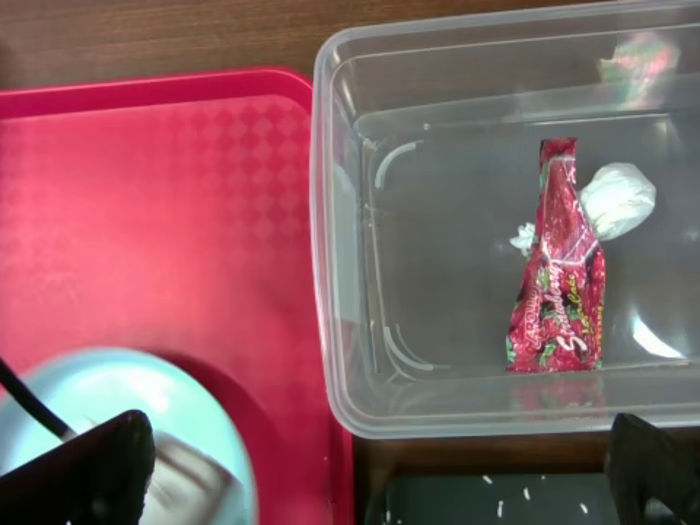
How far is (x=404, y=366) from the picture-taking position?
29.4 centimetres

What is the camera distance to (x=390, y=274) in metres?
0.303

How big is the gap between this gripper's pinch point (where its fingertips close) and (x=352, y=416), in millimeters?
107

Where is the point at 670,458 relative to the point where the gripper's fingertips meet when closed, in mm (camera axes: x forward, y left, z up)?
(-23, -45, 3)

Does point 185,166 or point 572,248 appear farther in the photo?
point 185,166

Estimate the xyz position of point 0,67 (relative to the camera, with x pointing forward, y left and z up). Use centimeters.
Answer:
(36.0, 25.6, 14.3)

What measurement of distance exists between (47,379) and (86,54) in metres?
0.230

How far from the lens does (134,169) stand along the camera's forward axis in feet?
1.096

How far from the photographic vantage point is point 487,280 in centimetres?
29.5

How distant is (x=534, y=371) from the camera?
27.1 cm

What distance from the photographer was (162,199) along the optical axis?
0.329m

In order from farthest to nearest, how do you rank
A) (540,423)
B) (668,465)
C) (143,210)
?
(143,210) → (540,423) → (668,465)

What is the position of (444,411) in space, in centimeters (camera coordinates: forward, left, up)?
(20.3, -4.1, -6.5)

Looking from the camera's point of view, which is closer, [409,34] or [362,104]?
[409,34]

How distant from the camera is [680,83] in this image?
0.935 ft

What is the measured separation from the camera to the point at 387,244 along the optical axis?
306mm

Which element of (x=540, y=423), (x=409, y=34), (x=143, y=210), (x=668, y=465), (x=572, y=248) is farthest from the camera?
(x=143, y=210)

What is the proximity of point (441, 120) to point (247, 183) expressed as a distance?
0.446ft

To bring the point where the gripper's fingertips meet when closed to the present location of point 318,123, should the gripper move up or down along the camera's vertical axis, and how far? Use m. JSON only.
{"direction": "up", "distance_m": 0.098}

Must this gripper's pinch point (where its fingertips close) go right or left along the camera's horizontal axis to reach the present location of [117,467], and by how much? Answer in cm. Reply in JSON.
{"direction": "left", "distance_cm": 4.6}

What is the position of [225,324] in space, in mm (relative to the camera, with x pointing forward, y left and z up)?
(311, 80, -40)

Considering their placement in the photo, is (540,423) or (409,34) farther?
(409,34)

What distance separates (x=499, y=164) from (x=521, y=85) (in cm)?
5.0

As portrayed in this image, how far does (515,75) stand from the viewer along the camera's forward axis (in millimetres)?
263

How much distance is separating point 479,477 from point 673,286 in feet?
0.550

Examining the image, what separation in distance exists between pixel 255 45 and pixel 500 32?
0.189m

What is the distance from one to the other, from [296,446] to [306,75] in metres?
0.247
